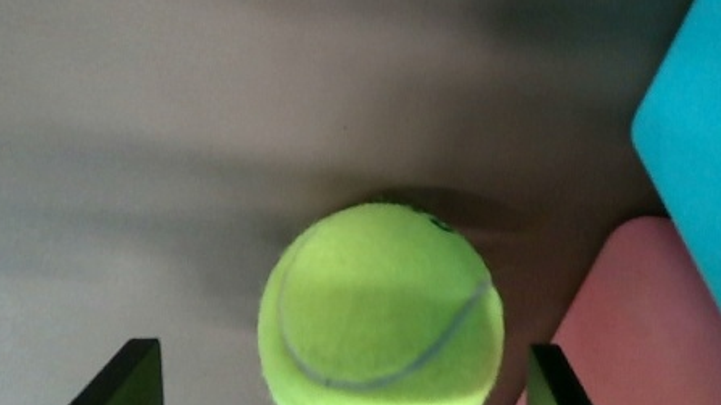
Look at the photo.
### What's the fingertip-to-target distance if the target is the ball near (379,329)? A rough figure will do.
1 inch

